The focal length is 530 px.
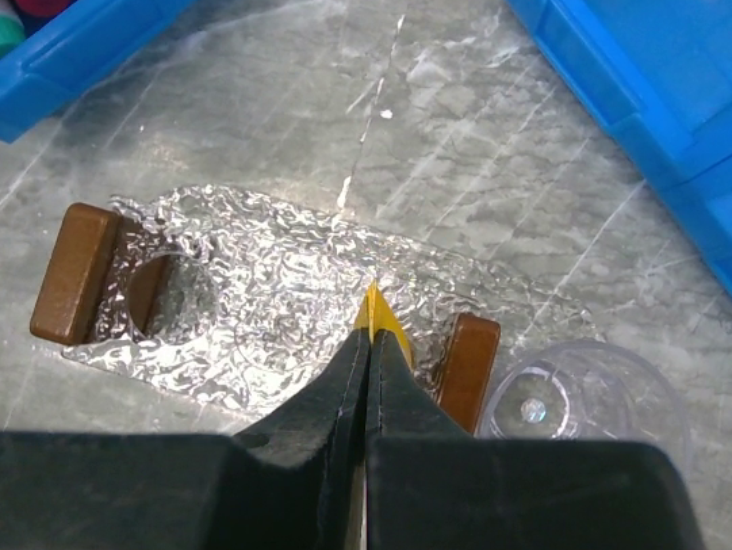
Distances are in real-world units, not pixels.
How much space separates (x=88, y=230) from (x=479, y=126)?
21.0 centimetres

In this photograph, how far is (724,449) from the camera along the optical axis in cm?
28.8

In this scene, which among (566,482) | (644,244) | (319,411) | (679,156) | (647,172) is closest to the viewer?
(566,482)

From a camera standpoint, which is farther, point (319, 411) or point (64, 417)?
point (64, 417)

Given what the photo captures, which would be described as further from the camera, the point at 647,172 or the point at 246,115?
the point at 246,115

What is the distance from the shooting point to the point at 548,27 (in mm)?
269

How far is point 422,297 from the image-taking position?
0.987ft

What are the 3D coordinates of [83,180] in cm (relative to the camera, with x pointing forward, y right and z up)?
(31.5, -16.4, 5.5)

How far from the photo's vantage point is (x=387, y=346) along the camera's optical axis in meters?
0.127

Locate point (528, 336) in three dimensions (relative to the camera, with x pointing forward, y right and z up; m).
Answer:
(0.297, 0.092, -0.035)

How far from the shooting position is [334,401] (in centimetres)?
9.3

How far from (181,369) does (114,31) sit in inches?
7.14

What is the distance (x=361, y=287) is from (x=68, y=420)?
0.598ft

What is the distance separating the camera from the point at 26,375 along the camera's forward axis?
0.309 meters

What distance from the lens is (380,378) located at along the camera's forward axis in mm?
105

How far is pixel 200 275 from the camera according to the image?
307 mm

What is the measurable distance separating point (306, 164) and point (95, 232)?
123mm

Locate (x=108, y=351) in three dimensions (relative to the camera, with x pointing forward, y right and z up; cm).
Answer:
(30.6, -14.5, -4.3)

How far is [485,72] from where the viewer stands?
309 mm

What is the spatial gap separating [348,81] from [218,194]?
0.100 m

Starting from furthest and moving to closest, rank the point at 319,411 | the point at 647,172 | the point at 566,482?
1. the point at 647,172
2. the point at 319,411
3. the point at 566,482
